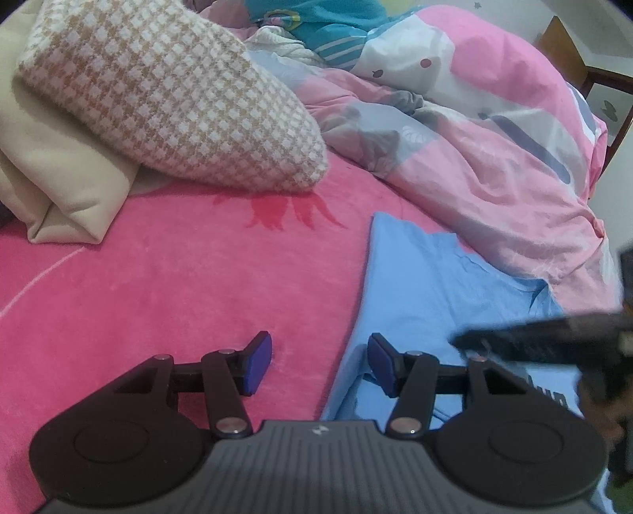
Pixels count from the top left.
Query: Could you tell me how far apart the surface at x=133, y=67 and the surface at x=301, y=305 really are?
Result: Roughly 0.189 m
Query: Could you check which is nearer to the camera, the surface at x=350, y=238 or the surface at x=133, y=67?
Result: The surface at x=133, y=67
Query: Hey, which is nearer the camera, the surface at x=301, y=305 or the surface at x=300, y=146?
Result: The surface at x=301, y=305
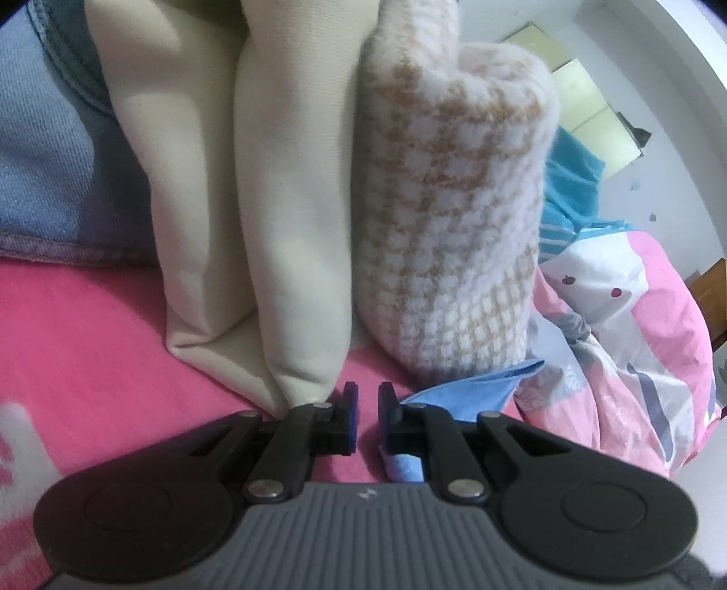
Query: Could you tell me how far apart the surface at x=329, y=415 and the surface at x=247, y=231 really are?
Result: Roughly 0.059 m
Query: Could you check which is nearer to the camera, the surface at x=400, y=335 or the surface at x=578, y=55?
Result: The surface at x=400, y=335
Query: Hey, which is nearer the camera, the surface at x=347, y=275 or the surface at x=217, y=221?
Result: The surface at x=217, y=221
